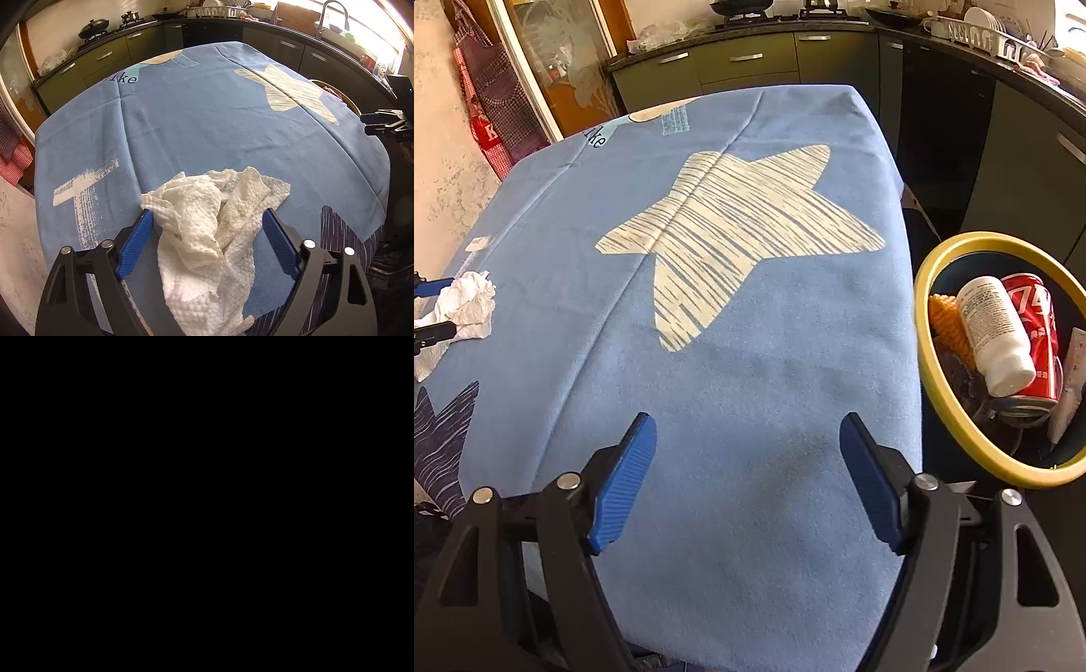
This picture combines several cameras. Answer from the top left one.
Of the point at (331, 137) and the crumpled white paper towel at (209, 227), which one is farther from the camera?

It would be the point at (331, 137).

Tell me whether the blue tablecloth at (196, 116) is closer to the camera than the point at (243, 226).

no

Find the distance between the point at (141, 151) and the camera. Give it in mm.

Maybe 168 millimetres.

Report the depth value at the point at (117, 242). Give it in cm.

The depth is 7.0 centimetres.

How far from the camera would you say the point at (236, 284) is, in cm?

That's 8.9 centimetres.

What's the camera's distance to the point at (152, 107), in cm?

Looks like 21.3 centimetres.

